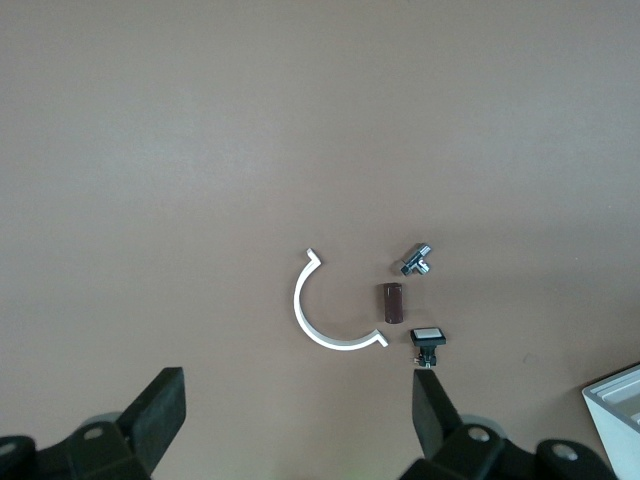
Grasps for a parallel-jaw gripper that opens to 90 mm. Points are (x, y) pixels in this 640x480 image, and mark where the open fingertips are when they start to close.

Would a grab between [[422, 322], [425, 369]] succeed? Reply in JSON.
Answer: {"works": true}

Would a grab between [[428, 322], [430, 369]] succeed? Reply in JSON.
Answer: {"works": true}

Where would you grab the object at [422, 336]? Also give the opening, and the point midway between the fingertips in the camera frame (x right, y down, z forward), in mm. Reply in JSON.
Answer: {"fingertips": [[402, 345], [450, 342]], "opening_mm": 80, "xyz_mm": [171, 165, 642]}

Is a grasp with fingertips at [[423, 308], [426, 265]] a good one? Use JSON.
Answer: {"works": false, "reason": "finger_hits_object"}

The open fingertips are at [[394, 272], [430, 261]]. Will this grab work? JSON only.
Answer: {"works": true}

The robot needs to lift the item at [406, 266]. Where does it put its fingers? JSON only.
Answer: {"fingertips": [[405, 249], [429, 274]]}

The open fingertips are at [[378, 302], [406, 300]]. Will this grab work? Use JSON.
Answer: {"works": true}

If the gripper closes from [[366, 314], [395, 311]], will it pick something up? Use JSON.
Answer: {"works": false, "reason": "finger_hits_object"}

